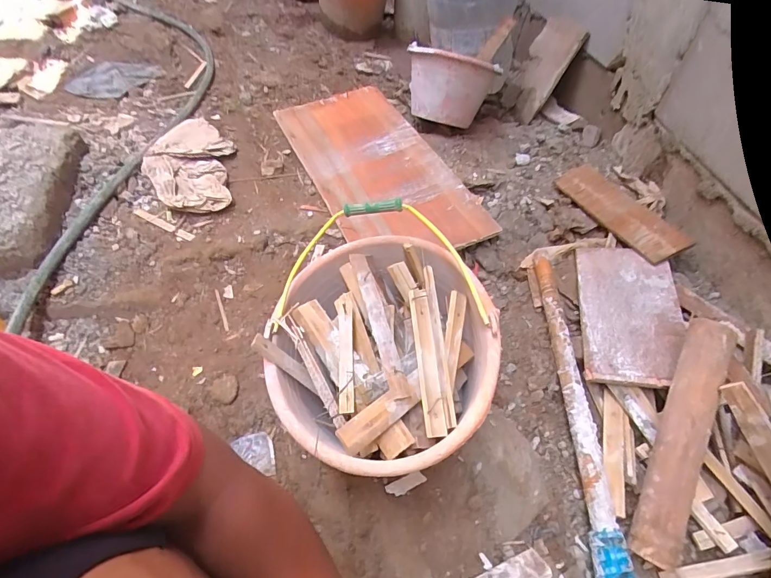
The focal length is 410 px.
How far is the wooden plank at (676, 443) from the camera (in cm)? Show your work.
Endpoints: (712, 320), (650, 563)
Actual size ≈ 35.2 cm
Size in the image = √((712 − 650)² + (563 − 320)²) = 251 px
Depth = focal length × actual size ÷ size in the image = 410 × 35.2 ÷ 251 = 57.5 cm
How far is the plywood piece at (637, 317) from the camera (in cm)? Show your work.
Endpoints: (628, 248), (628, 384)
Actual size ≈ 24.7 cm
Size in the image = 384 − 248 = 136 px
Depth = focal length × actual size ÷ size in the image = 410 × 24.7 ÷ 136 = 74.5 cm
